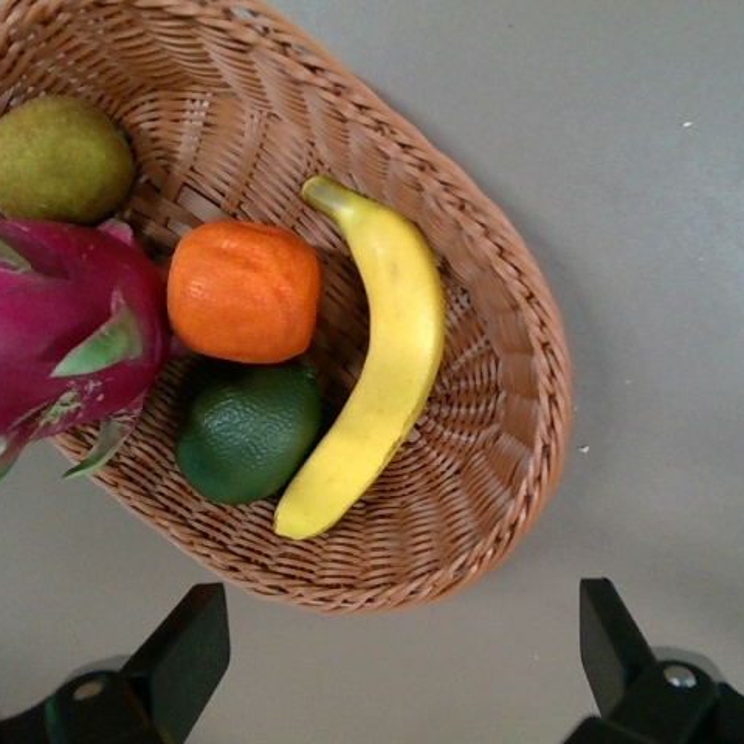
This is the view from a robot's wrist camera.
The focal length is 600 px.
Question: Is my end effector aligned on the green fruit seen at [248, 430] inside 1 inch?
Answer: no

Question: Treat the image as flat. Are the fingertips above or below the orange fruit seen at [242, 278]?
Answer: In the image, the fingertips are below the orange fruit seen at [242, 278].

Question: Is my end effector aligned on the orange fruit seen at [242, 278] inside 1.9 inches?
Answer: no

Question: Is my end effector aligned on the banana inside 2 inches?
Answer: no

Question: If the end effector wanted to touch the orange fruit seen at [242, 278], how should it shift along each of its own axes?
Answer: The gripper should go 3.1 inches to the left, 3.5 inches up and 4.6 inches forward.

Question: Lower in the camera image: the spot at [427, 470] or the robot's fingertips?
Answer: The robot's fingertips are lower in the camera image.

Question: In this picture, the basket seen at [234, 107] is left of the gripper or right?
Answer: Left!

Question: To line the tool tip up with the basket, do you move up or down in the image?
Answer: Camera frame says up.

